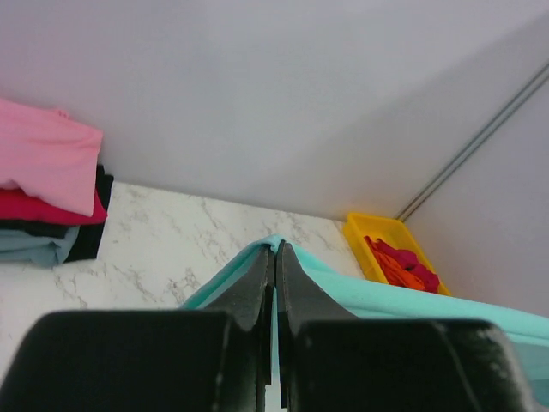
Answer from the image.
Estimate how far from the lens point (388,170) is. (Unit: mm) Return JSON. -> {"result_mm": 962}
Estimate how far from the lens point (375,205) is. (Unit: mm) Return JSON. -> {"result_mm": 1071}
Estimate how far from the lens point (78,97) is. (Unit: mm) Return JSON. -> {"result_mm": 610}
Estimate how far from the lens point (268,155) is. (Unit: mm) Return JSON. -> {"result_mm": 820}
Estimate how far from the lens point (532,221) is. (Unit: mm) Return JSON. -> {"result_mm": 818}
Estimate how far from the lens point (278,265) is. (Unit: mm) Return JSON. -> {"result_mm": 113}
